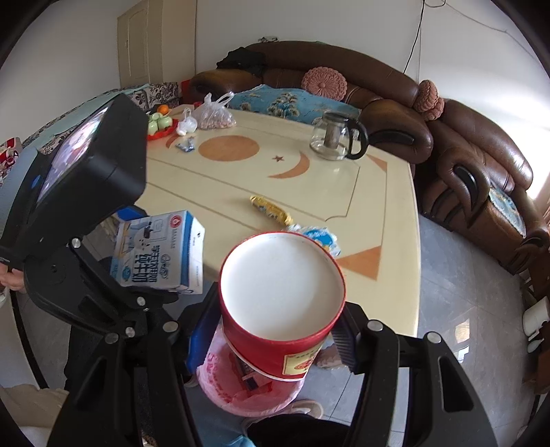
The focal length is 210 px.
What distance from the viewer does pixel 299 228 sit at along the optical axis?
1.354 feet

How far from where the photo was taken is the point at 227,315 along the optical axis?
0.255 feet

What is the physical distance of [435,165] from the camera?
1.00 m

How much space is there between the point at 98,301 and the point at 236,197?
420mm

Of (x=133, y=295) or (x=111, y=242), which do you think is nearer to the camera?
(x=133, y=295)

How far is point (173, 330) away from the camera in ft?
0.23

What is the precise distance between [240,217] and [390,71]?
5.951 ft

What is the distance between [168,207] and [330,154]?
0.51 m

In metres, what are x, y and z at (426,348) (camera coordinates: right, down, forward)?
(0.057, 0.043, 0.054)

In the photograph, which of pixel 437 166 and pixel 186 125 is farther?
pixel 437 166

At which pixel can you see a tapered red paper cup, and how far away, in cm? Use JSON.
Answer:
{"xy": [282, 285], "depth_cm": 8.6}

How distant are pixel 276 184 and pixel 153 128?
1.948 feet

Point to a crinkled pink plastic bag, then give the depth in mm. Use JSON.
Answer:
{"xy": [241, 389], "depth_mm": 528}

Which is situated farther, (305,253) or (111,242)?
(111,242)

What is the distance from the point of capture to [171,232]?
0.514 feet

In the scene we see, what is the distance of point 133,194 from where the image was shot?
70mm

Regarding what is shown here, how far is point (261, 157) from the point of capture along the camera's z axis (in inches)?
24.78

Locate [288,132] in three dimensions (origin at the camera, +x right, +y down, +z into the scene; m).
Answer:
(0.064, -0.396, 0.777)

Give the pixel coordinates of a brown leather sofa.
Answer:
(464, 144)

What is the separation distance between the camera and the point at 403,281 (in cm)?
37.3

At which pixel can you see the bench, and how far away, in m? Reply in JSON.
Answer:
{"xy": [385, 213], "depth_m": 0.506}

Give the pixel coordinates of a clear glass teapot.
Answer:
(335, 138)
